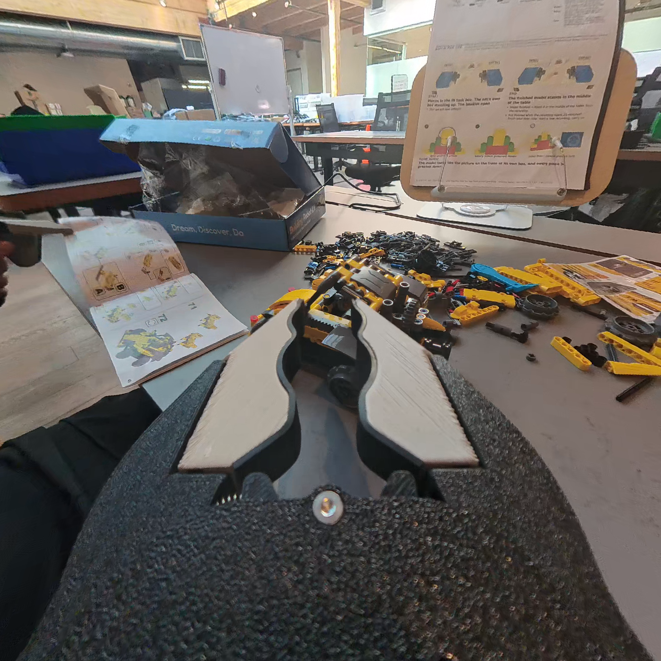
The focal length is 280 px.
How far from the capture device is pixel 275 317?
4.57 inches

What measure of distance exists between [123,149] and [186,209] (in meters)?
0.13

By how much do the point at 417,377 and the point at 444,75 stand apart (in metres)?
0.64

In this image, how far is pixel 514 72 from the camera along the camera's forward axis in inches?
18.35

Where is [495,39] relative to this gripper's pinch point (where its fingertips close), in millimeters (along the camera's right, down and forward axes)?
(282, -481, 319)

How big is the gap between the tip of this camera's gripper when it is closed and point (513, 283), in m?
0.32

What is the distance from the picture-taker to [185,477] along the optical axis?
6.0 centimetres

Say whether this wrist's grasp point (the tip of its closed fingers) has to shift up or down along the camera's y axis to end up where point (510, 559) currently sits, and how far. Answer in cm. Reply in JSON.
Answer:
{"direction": "down", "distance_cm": 5.1}

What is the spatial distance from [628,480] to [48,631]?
27.3cm

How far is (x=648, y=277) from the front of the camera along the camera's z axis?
37.5 cm

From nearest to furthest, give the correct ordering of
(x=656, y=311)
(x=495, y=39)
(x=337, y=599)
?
(x=337, y=599)
(x=656, y=311)
(x=495, y=39)

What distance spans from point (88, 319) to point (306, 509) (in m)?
0.41

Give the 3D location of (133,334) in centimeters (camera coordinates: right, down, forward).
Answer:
(-22.1, 0.4, 31.2)

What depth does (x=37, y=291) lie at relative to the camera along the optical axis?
72.99 inches

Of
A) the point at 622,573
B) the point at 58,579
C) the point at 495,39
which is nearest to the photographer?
the point at 622,573

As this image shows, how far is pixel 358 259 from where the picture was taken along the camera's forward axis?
0.26 m

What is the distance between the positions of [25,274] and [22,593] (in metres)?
2.91

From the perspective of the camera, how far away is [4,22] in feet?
14.05

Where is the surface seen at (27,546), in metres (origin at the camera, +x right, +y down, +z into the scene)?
(-0.208, 0.148, 0.191)

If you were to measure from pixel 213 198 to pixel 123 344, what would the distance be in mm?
334

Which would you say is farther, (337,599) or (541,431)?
(541,431)

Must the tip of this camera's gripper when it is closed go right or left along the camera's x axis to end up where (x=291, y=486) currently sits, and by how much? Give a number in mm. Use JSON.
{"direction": "left", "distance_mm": 25}

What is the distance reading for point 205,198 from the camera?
509 mm

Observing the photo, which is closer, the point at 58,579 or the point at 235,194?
the point at 58,579

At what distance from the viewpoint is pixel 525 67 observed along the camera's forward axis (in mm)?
462

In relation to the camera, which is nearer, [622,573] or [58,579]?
[622,573]

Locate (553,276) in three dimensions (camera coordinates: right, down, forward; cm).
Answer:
(28.6, -7.0, 35.6)
